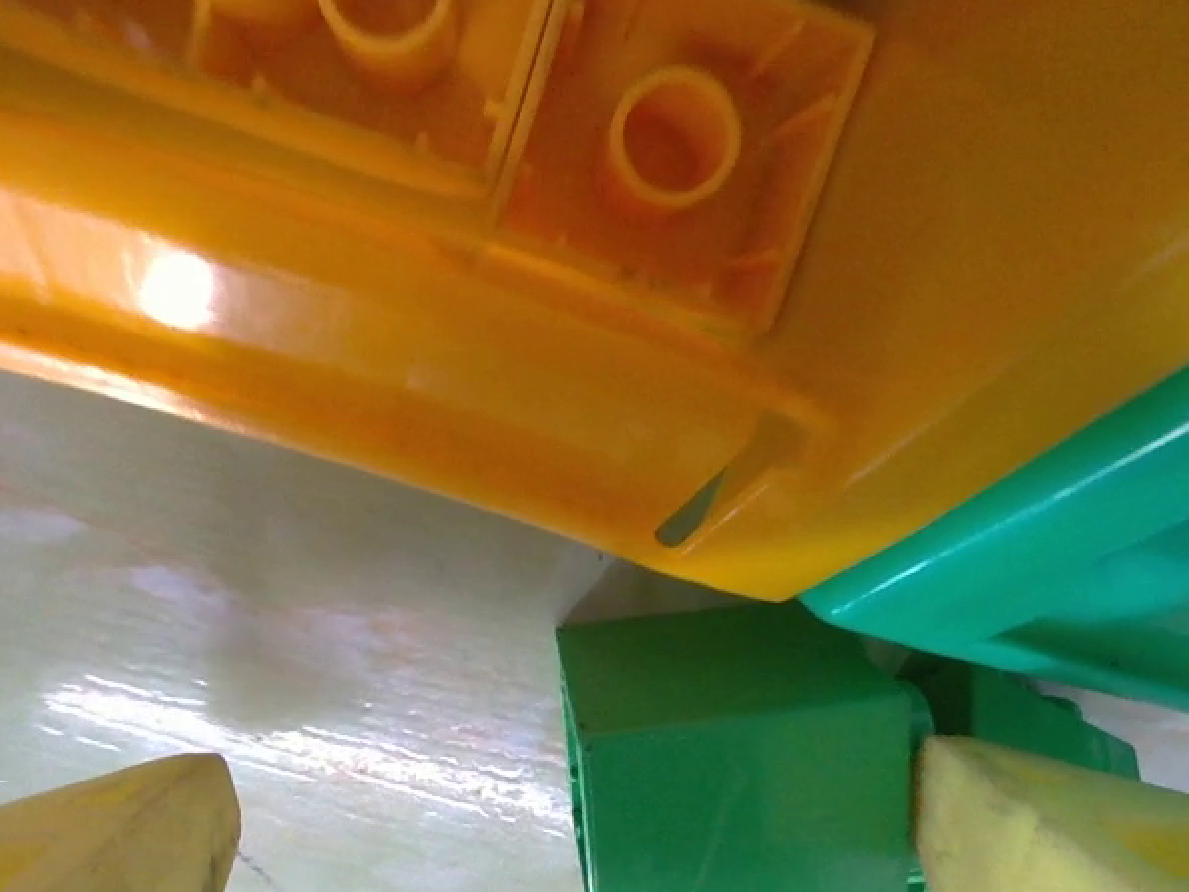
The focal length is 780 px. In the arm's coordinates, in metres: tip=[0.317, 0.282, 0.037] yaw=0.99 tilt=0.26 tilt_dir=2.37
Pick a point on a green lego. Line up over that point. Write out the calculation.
Green lego: pixel (731, 777)
Going straight down, the gripper lands at: (571, 782)
Offset right in the picture ≈ 0.018 m
Offset up in the picture ≈ 0.003 m
Picture right, in the arm's axes = (cos(yaw), sin(yaw)) = (cos(0.99), sin(0.99)) = (0.549, 0.836)
Picture up, in the arm's axes = (-sin(yaw), cos(yaw)) = (-0.836, 0.549)
Move = offset right * picture right + offset up * picture up = 0.018 * (0.549, 0.836) + 0.003 * (-0.836, 0.549) = (0.007, 0.017) m
New position = tip + move = (0.317, 0.282) + (0.007, 0.017) = (0.324, 0.299) m
Distance to move = sqrt(0.007^2 + 0.017^2) = 0.018 m
Lined up before the move (within 0.02 m)? 0.018 < 0.02, so yes
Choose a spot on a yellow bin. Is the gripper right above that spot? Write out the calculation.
Yellow bin: pixel (413, 379)
Going straight down, the gripper lands at: (571, 782)
Offset right in the picture ≈ -0.014 m
Offset up in the picture ≈ 0.050 m
Picture right, in the arm's axes = (cos(yaw), sin(yaw)) = (cos(0.99), sin(0.99)) = (0.549, 0.836)
Picture up, in the arm's axes = (-sin(yaw), cos(yaw)) = (-0.836, 0.549)
Move = offset right * picture right + offset up * picture up = -0.014 * (0.549, 0.836) + 0.050 * (-0.836, 0.549) = (-0.049, 0.016) m
New position = tip + move = (0.317, 0.282) + (-0.049, 0.016) = (0.268, 0.298) m
Distance to move = sqrt((-0.049)^2 + 0.016^2) = 0.052 m
Lined up (within 0.02 m)? 0.052 >= 0.02, so no
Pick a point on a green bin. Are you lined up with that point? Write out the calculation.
Green bin: pixel (1030, 558)
Going straight down, the gripper lands at: (571, 782)
Offset right in the picture ≈ 0.037 m
Offset up in the picture ≈ 0.034 m
Picture right, in the arm's axes = (cos(yaw), sin(yaw)) = (cos(0.99), sin(0.99)) = (0.549, 0.836)
Picture up, in the arm's axes = (-sin(yaw), cos(yaw)) = (-0.836, 0.549)
Move = offset right * picture right + offset up * picture up = 0.037 * (0.549, 0.836) + 0.034 * (-0.836, 0.549) = (-0.008, 0.050) m
New position = tip + move = (0.317, 0.282) + (-0.008, 0.050) = (0.309, 0.332) m
Distance to move = sqrt((-0.008)^2 + 0.050^2) = 0.051 m
Lined up (within 0.02 m)? 0.051 >= 0.02, so no
